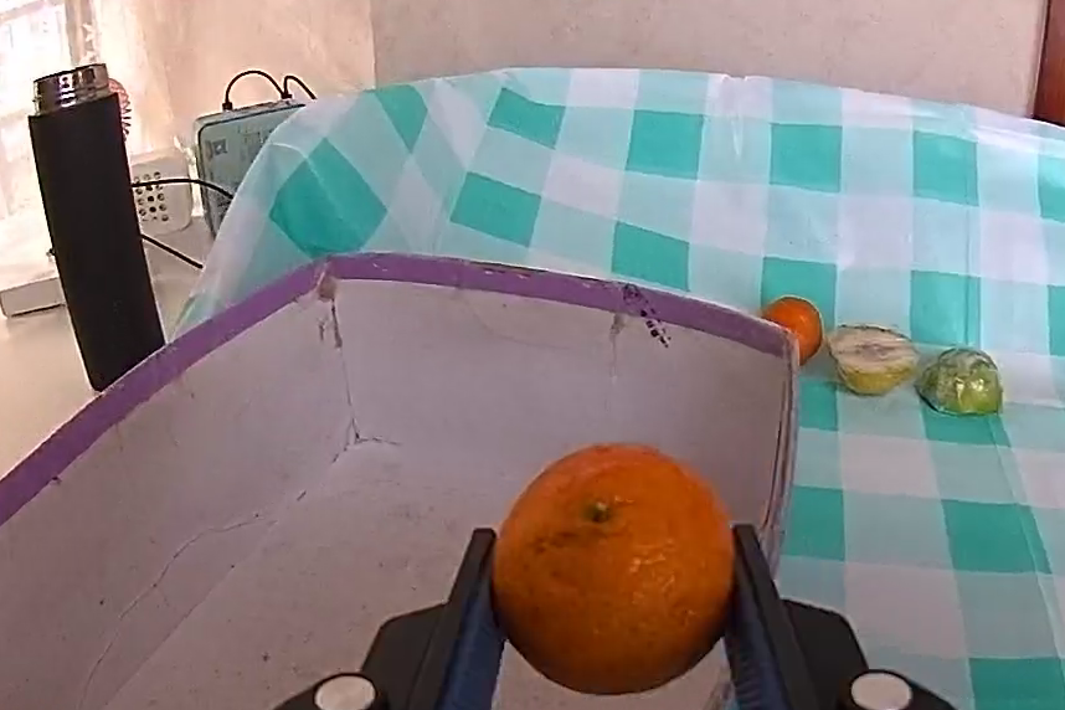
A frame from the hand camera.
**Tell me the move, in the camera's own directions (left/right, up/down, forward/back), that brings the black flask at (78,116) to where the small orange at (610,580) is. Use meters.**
0.326 metres right / 0.179 metres down / 0.265 metres back

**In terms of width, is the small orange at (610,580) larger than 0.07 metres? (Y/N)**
N

